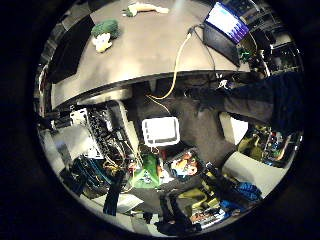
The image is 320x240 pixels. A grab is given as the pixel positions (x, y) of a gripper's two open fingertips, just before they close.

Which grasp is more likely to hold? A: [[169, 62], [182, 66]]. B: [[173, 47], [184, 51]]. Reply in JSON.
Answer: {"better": "A", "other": "misses"}

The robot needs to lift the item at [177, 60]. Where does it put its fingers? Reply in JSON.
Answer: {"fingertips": [[171, 61], [181, 64]]}

